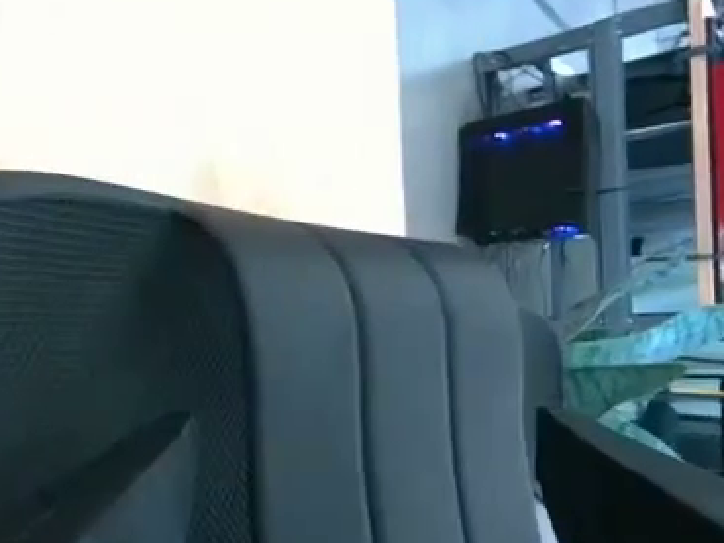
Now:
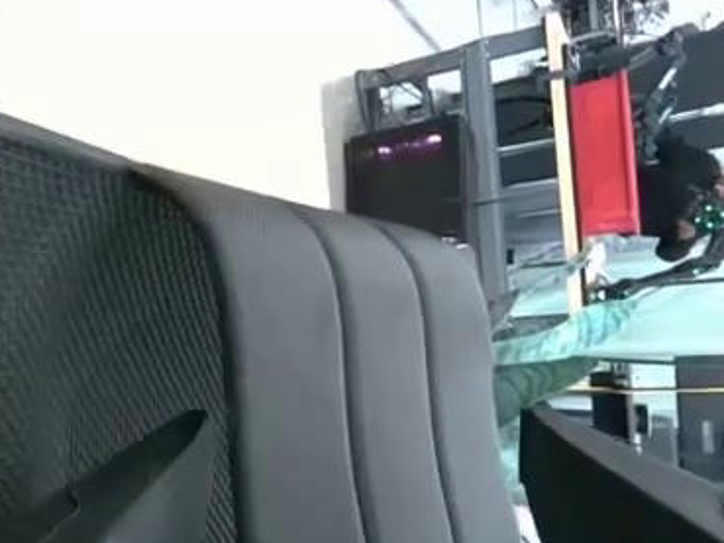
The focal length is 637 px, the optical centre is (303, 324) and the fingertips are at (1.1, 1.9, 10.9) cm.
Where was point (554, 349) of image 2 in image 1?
[647, 353]
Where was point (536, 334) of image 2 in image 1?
[629, 336]
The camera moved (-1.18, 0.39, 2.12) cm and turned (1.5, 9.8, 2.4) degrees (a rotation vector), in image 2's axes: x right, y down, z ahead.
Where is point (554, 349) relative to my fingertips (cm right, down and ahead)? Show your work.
In image 1: (647, 353)
Lens distortion: small
Corrected for the turn = (647, 353) rotated by (-1.5, -9.8, -2.4) degrees = (518, 356)
Disparity in x = 518 - 554 = -36 px
Pixels from centre = 518 - 303 = 215 px
Depth = (focal length * move right - pixels from centre * move ahead) / disparity = (637 * (-1.18) - 215 * 2.12) / (-36) = (-751.66 - 455.8) / (-36) = -1207.46 / (-36) = 33.5 cm
Right of the camera = (x - centre x) * depth / focal length = (554 - 303) * 33.5 / 637 = 13.2 cm
Down from the camera = (y - centre y) * depth / focal length = (349 - 324) * 33.5 / 637 = 1.3 cm
Offset = (right, down, depth) - fingertips = (13.2, 1.3, 33.5) - (1.1, 1.9, 10.9) = (12.1, -0.6, 22.6) cm
Would closing now pinch that exact spot? no
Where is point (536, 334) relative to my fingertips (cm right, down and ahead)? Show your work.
In image 1: (629, 336)
Lens distortion: small
Corrected for the turn = (629, 336) rotated by (-1.5, -9.8, -2.4) degrees = (502, 341)
Disparity in x = 502 - 536 = -34 px
Pixels from centre = 502 - 303 = 199 px
Depth = (focal length * move right - pixels from centre * move ahead) / disparity = (637 * (-1.18) - 199 * 2.12) / (-34) = (-751.66 - 421.88) / (-34) = -1173.54 / (-34) = 34.5 cm
Right of the camera = (x - centre x) * depth / focal length = (536 - 303) * 34.5 / 637 = 12.6 cm
Down from the camera = (y - centre y) * depth / focal length = (334 - 324) * 34.5 / 637 = 0.5 cm
Offset = (right, down, depth) - fingertips = (12.6, 0.5, 34.5) - (1.1, 1.9, 10.9) = (11.5, -1.4, 23.6) cm
Would closing now pinch that exact spot? no
